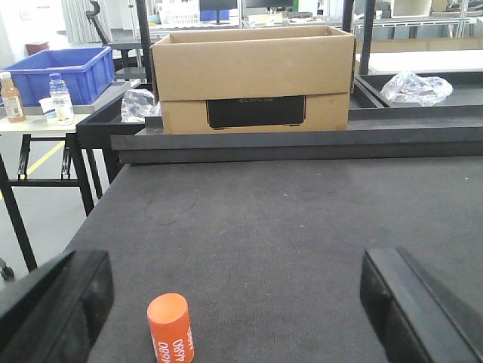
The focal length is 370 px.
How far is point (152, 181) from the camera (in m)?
0.860
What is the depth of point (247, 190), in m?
0.798
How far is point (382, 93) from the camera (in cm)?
162.0
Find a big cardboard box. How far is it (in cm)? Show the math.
Location: (266, 79)
Opposite edges: (155, 82), (352, 77)
Apparent span = √((352 − 155)² + (82 − 77)²) = 197 px
True span ≈ 45.2 cm
Depth = focal length × true span ÷ apparent span = 370 × 45.2 ÷ 197 = 84.9 cm
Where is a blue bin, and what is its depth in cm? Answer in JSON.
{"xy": [86, 68], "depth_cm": 145.4}
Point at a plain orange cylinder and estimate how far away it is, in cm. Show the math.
Location: (168, 314)
Opposite edges: (151, 332), (189, 326)
Apparent span = √((189 − 151)² + (332 − 326)²) = 38 px
True span ≈ 4.1 cm
Depth = focal length × true span ÷ apparent span = 370 × 4.1 ÷ 38 = 39.9 cm
